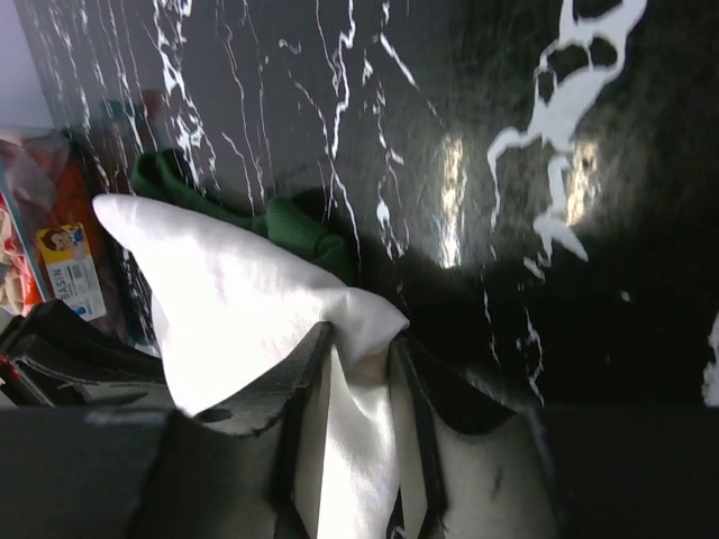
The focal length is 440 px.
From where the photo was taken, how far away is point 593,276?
95 millimetres

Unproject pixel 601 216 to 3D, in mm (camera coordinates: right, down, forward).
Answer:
(49, -12, 90)

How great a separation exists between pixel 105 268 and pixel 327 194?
501 mm

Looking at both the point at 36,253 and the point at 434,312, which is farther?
the point at 36,253

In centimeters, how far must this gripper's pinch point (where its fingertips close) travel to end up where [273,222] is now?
5.7

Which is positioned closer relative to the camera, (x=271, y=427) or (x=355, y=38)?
(x=271, y=427)

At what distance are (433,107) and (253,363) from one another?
12.5cm

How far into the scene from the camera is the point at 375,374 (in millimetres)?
142

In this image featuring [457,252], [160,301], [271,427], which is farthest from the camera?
[160,301]

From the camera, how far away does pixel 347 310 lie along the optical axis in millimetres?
139

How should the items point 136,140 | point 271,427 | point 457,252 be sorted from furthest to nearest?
point 136,140 → point 457,252 → point 271,427

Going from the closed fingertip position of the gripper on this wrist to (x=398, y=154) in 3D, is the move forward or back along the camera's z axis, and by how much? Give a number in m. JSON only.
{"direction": "back", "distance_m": 0.022}

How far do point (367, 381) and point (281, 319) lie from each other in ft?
0.134

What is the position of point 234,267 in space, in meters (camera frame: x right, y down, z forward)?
(-0.053, -0.003, 0.180)

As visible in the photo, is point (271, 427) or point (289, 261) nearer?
point (271, 427)

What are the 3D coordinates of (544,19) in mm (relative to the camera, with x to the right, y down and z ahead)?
(36, -51, 86)

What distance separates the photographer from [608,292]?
0.307 ft

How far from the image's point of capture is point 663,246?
83 millimetres

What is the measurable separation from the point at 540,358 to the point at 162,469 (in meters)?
0.099

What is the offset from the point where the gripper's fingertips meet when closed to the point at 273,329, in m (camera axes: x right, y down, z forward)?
(-0.032, 0.002, 0.017)

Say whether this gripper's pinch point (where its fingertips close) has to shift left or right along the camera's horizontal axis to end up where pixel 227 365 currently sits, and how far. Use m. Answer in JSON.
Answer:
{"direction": "left", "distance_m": 0.061}

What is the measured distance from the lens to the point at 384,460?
145 mm

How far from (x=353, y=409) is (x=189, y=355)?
0.126 metres

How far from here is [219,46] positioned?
18.7 cm

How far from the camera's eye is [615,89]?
3.18 inches

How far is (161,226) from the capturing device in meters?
0.226

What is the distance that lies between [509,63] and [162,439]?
97 millimetres
